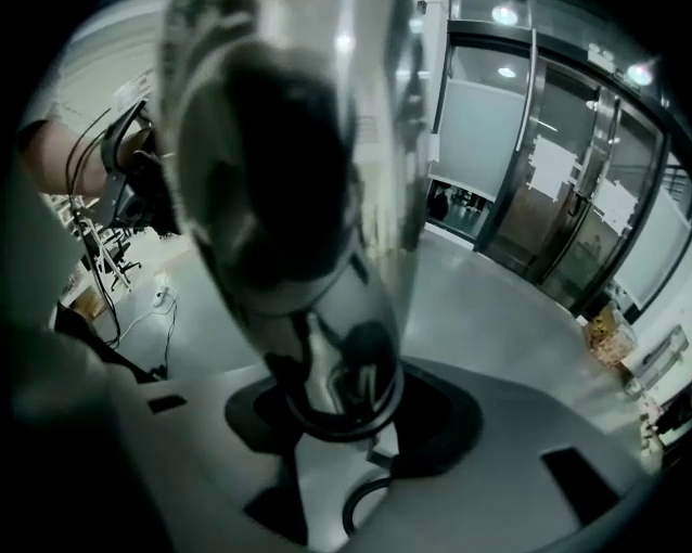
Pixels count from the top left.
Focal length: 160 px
If you measured straight from point 440,291 to point 492,249 with a ruler, what would you get in m?
Answer:
Best guess: 1.23 m.
Estimate the distance from the camera to point 411,330. In m, please.
Answer:
Estimated at 0.98 m.
How far is point 482,283 to point 411,330 in m?
Answer:
Looks like 1.03 m.
Determine whether point 462,242 or point 440,291 is closer to the camera.
Answer:
Point 440,291 is nearer.
Which sits in front relative to the camera, point 412,303 or point 492,249?
Answer:
Point 412,303 is in front.
Distance of point 482,283 from the lens in m?
Answer:
About 1.33 m from the camera.
Say the depth of point 487,214. In m, please.
Answer:
Its depth is about 1.51 m.
